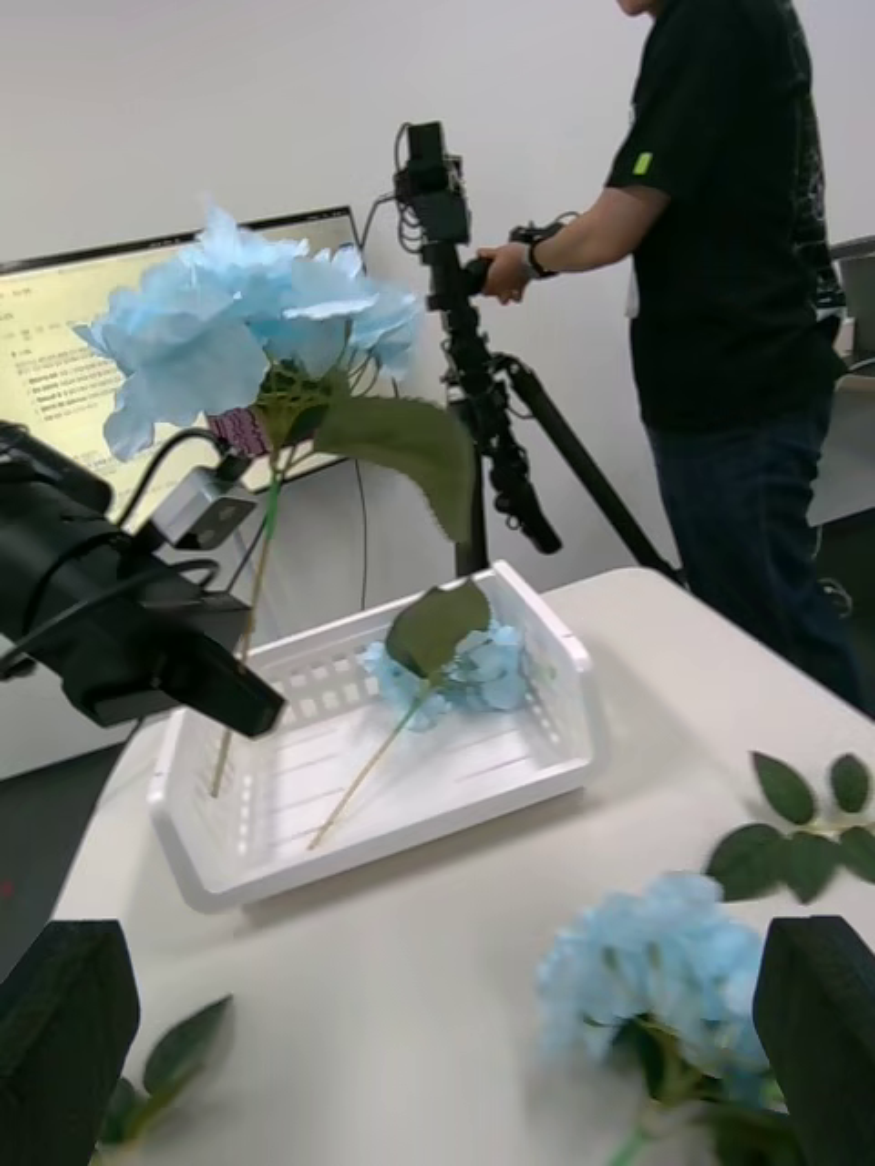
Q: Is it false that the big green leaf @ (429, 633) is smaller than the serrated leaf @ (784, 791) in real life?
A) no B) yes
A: B
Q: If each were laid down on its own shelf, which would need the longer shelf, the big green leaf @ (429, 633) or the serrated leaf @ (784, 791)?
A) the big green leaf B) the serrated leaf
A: A
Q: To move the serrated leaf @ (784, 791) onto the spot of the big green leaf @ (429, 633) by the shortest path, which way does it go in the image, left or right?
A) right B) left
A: B
